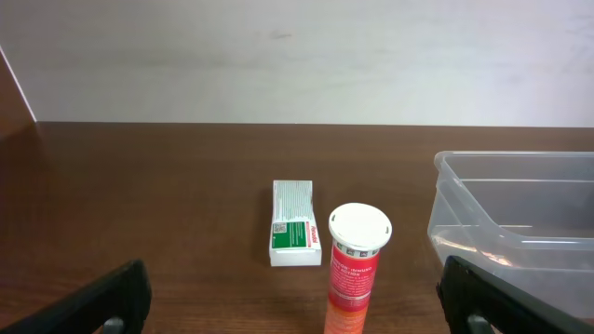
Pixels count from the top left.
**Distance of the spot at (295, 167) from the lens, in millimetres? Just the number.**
478

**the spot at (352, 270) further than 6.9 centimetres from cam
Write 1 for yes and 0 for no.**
1

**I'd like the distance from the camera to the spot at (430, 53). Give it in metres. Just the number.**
0.553

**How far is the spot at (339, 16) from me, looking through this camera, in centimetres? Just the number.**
52.5

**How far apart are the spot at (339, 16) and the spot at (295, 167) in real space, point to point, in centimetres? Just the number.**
27.8

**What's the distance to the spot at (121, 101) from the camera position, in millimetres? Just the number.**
603

